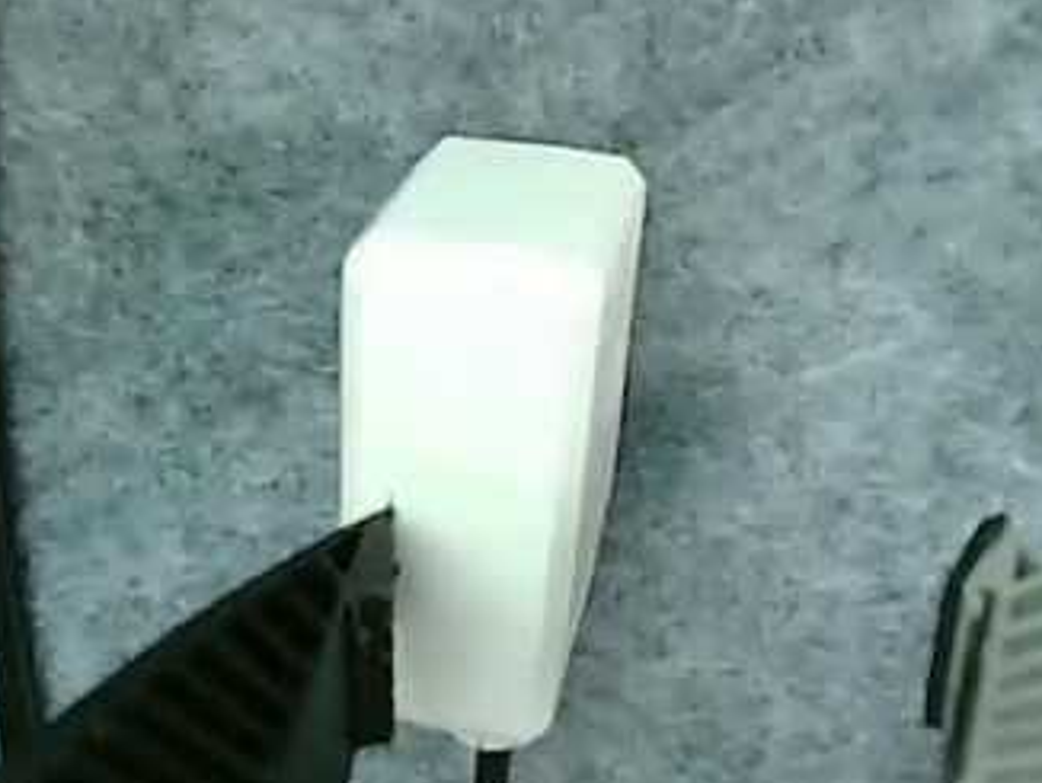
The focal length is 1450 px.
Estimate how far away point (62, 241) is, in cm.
13.8
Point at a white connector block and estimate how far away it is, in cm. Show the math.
Location: (487, 423)
Edges: (434, 730), (506, 140)
Apparent span = √((506 − 434)² + (730 − 140)²) = 594 px
Physical span ≈ 5.4 cm
Depth = focal length × physical span ÷ apparent span = 1450 × 5.4 ÷ 594 = 13.2 cm
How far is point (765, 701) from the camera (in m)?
0.148
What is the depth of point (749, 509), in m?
0.140
